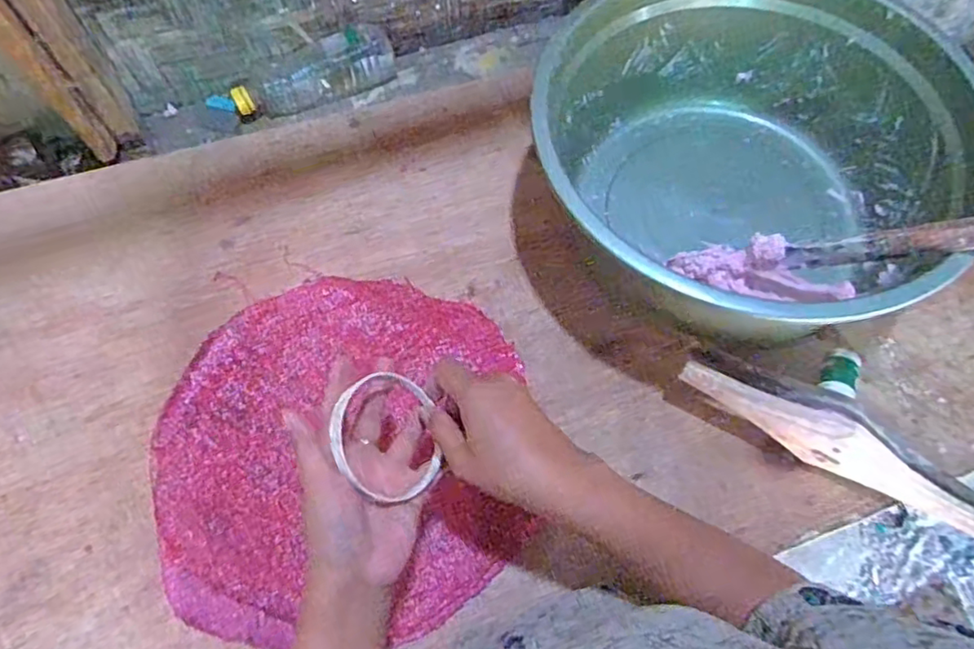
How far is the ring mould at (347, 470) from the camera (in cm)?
43.9
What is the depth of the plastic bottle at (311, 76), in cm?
85.6
